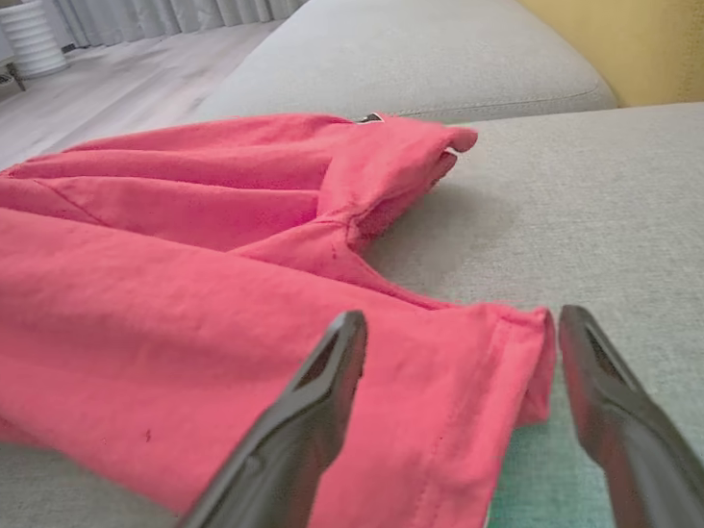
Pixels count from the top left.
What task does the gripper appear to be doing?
It seems to be reaching to grasp the pinkish-red garment, perhaps to fold it or pick it up.
Given the garment located at column 157, row 287 and pixel column 637, row 123, return the one closer to the camera. Answer in a sentence.
The garment located at column 157, row 287 is closer.
Does the camera see pixel column 521, row 480 from a shorter distance than pixel column 564, row 221? Answer yes or no.
Yes
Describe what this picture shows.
A two-fingered gripper is held over a pinkish-red garment lying on a light grey couch, with a yellow cushion and a wood-look floor behind it.
what depth is pixel column 416, row 351 at
Answer in a sentence.
Its depth is about 0.15 metres.
distance from the garment located at column 157, row 287 to pixel column 416, row 351? Tell me briefly.
Around 0.08 metres, point to point.
